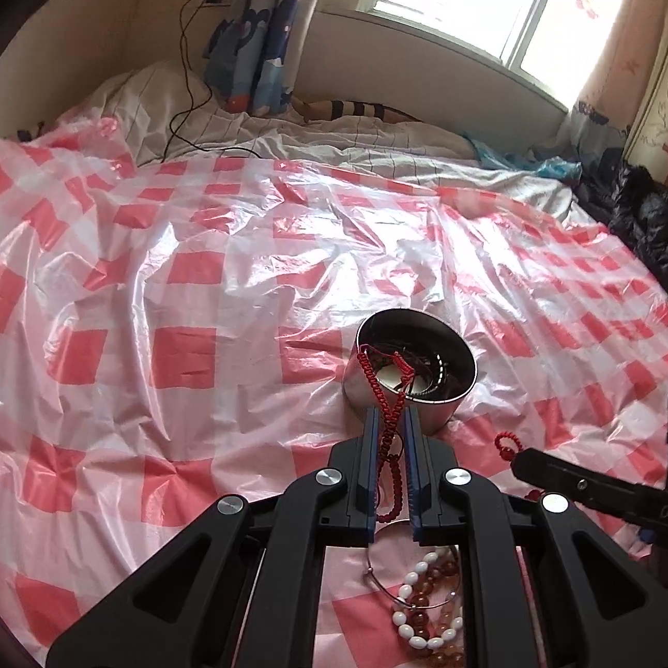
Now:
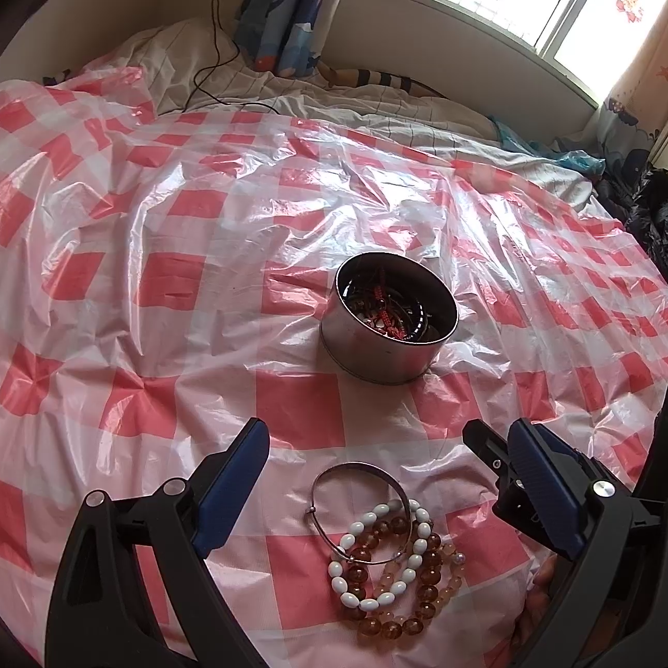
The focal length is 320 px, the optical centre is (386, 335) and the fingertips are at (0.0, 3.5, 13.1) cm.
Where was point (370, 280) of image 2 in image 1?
[385, 336]
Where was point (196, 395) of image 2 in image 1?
[234, 476]
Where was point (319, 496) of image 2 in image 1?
[373, 556]
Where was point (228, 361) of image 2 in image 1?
[260, 439]
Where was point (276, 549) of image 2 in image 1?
[343, 611]
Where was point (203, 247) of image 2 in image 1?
[211, 318]
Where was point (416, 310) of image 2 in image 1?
[433, 360]
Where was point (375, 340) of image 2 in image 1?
[404, 403]
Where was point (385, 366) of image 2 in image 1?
[414, 424]
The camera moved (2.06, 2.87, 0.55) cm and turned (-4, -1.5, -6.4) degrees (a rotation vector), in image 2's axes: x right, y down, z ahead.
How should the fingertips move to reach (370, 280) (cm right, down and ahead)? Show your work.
Match in image 1: (385, 336)
Lens distortion: small
Without the rotation = (385, 336) rotated by (4, 1.5, 6.4) degrees = (395, 314)
Disparity in y = 314 - 280 = 34 px
Pixels from centre = 314 - 335 = -21 px
Depth = (focal length · move down - pixels from centre · move ahead) / disparity = (320 · 2.87 - (-21) · 0.55) / 34 = (918.4 - (-11.55)) / 34 = 929.95 / 34 = 27.4 cm
Right of the camera = (x - centre x) · depth / focal length = (370 - 386) · 27.4 / 320 = -1.4 cm
Down from the camera = (y - centre y) · depth / focal length = (280 - 335) · 27.4 / 320 = -4.7 cm
From the fingertips = (right, down, depth) - fingertips = (-1.4, -4.7, 27.4) - (0.0, 3.5, 13.1) = (-1.4, -8.2, 14.3) cm
Would the fingertips close on that exact spot? no
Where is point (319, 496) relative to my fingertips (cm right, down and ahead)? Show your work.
Match in image 1: (373, 556)
Lens distortion: noticeable, but triangulation still works here
Without the rotation = (373, 556) rotated by (4, 1.5, 6.4) degrees = (360, 522)
Disparity in x = 360 - 319 = 41 px
Pixels from centre = 360 - 386 = -26 px
Depth = (focal length · move right - pixels from centre · move ahead) / disparity = (320 · 2.06 - (-26) · 0.55) / 41 = (659.2 - (-14.3)) / 41 = 673.5 / 41 = 16.4 cm
Right of the camera ≈ -3.8 cm
Down from the camera ≈ 9.3 cm
From the fingertips = (right, down, depth) - fingertips = (-3.8, 9.3, 16.4) - (0.0, 3.5, 13.1) = (-3.8, 5.8, 3.3) cm
Would the fingertips close on that exact spot? no
